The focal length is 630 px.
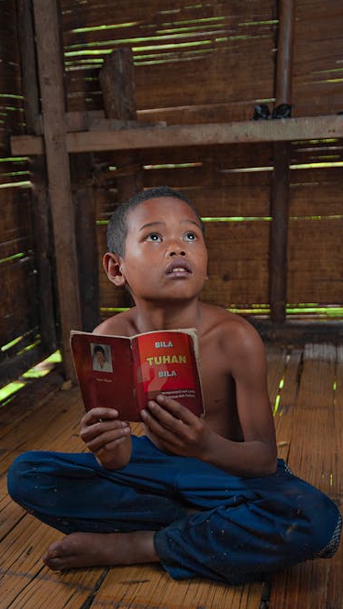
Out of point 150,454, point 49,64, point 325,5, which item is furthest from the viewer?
point 325,5

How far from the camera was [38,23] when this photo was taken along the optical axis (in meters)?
3.26

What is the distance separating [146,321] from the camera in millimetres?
1993

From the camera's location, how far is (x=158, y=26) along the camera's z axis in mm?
4300

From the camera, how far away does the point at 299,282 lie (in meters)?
4.48

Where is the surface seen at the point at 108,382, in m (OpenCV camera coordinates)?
(-0.16, 0.20, 1.58)

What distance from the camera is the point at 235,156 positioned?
4.39 metres

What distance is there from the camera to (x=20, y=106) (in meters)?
4.16

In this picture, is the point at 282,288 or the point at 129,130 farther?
the point at 282,288

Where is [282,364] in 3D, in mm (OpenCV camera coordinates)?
(694, 376, 3963)

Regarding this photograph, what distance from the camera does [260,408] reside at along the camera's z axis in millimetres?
1858

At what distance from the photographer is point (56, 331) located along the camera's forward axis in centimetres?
441

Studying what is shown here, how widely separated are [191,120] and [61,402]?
7.04 feet

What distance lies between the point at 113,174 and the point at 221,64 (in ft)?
3.43

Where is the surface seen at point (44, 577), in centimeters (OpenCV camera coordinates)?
(-38, 81, 182)

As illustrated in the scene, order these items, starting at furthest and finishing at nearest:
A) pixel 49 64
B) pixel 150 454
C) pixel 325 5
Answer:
pixel 325 5, pixel 49 64, pixel 150 454

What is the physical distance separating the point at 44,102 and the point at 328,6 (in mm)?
1931

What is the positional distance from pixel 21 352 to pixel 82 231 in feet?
2.99

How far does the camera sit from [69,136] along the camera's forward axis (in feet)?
11.4

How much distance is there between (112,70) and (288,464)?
8.04 feet

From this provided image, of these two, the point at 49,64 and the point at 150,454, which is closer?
the point at 150,454

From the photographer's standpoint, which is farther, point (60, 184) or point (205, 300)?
point (205, 300)

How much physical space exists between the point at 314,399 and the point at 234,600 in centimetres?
174
